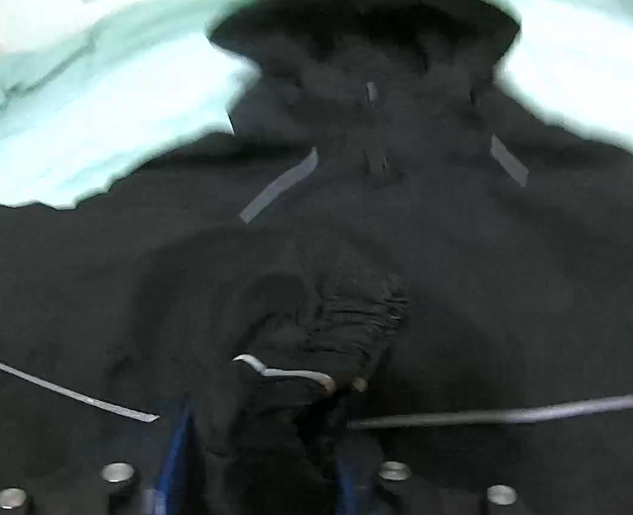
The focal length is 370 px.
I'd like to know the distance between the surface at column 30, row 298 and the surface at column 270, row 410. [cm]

roughly 16.5 centimetres

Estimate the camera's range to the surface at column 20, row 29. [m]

roughly 0.608 metres

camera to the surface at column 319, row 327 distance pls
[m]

roughly 0.125 metres

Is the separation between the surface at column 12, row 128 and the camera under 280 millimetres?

no

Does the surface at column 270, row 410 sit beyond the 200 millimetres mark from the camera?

no

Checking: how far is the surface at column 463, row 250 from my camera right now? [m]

roughly 0.160 metres

